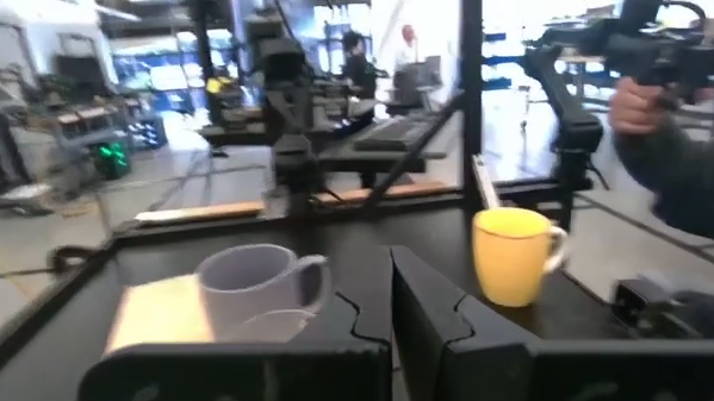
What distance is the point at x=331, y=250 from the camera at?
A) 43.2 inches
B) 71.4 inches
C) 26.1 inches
C)

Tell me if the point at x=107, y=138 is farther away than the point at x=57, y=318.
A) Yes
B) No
A)

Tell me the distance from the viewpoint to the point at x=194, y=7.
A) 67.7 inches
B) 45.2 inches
B)

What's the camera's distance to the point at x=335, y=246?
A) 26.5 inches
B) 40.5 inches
A)

